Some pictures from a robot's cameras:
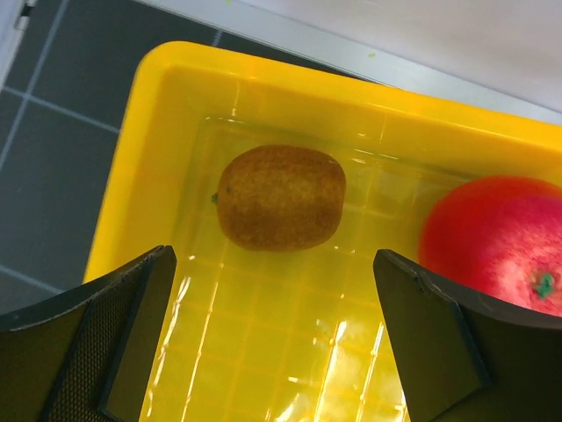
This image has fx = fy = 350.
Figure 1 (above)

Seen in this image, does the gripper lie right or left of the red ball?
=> left
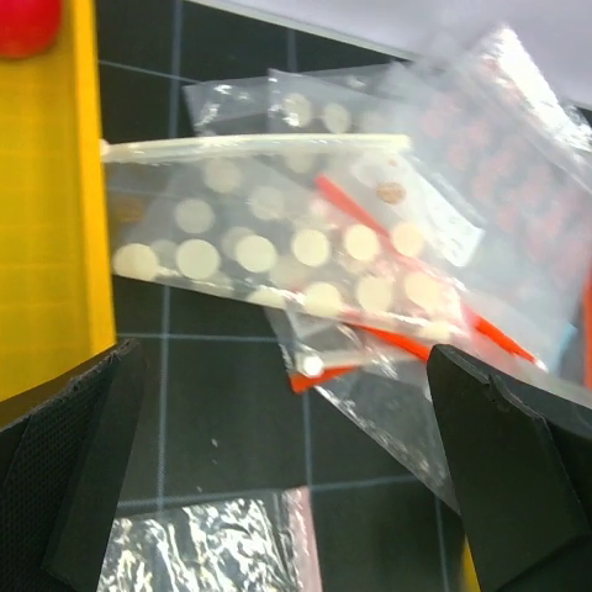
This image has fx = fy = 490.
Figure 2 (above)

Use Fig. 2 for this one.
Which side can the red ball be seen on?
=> left
